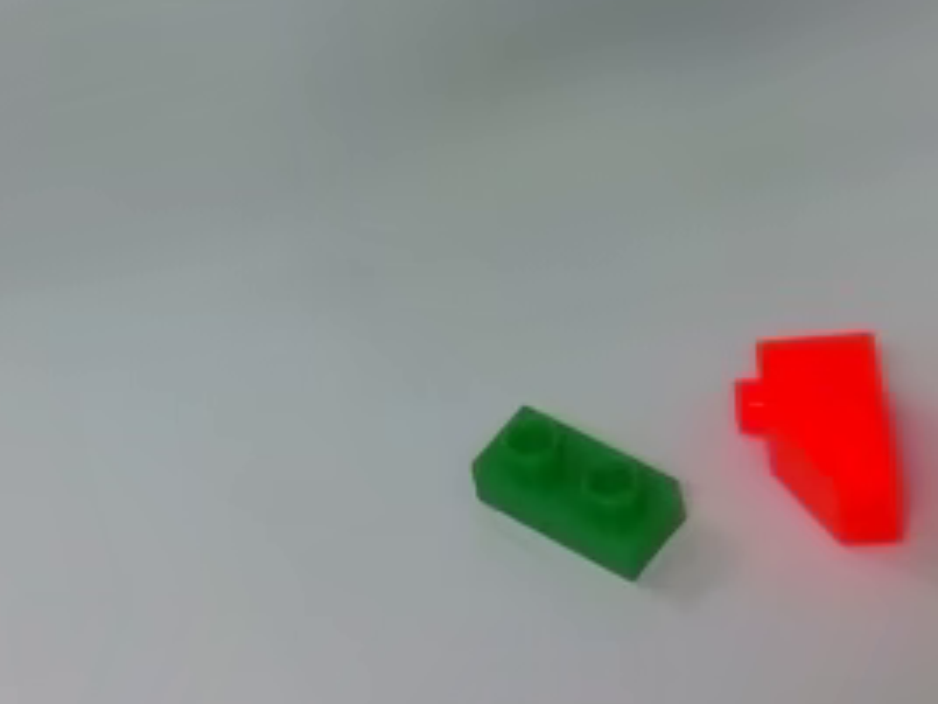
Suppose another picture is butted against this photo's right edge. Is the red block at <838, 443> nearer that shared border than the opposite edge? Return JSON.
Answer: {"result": "yes"}
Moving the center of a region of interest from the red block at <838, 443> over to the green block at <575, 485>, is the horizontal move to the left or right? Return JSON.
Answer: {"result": "left"}
